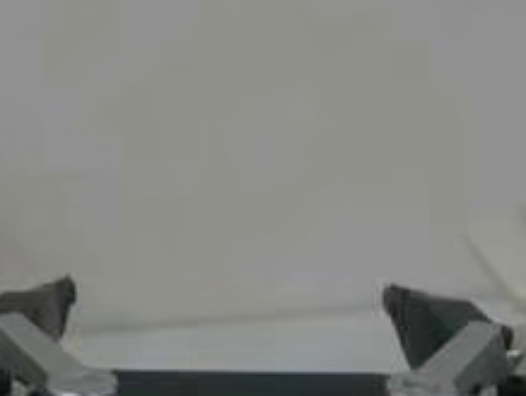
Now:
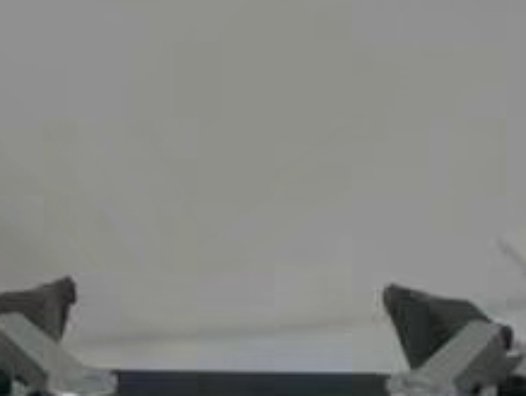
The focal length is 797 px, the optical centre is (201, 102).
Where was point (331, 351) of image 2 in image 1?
[304, 342]
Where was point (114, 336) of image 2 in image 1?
[95, 325]
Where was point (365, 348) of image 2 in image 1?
[337, 339]
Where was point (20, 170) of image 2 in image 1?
out of view
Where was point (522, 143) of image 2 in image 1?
[493, 136]
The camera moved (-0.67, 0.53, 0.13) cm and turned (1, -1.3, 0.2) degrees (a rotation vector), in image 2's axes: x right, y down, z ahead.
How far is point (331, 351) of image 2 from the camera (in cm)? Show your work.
Same point in image 1: (304, 342)
Lens distortion: small
Corrected for the turn = (304, 342) rotated by (-1, 1.3, -0.2) degrees = (324, 358)
Disparity in x = 324 − 331 = -7 px, too small to triangulate
Depth by eye ≈ 66.0 cm
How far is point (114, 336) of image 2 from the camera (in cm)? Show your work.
Same point in image 1: (95, 325)
Lens distortion: small
Corrected for the turn = (95, 325) rotated by (-1, 1.3, -0.2) degrees = (114, 340)
Disparity in y = 340 − 336 = 4 px, too small to triangulate
Depth by eye ≈ 72.8 cm
